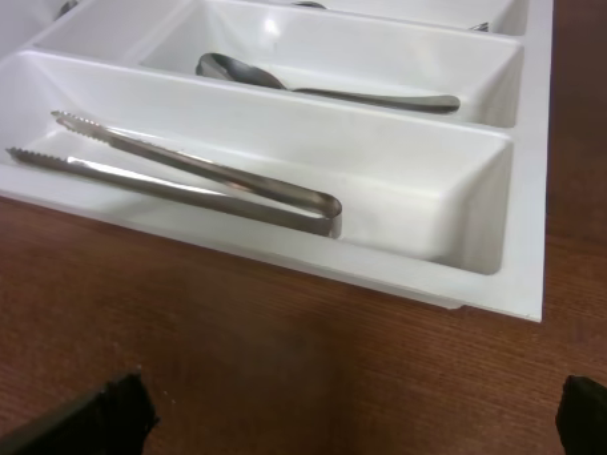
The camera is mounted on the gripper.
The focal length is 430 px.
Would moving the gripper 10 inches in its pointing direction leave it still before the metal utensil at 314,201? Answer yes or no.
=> No.
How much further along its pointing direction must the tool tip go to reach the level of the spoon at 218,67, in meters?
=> Roughly 0.263 meters ahead of the tips.
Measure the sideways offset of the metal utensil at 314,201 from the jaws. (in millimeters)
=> From here, 23 millimeters to the left.
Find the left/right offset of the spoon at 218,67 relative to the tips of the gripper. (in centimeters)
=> It's 9.7 centimeters to the left.
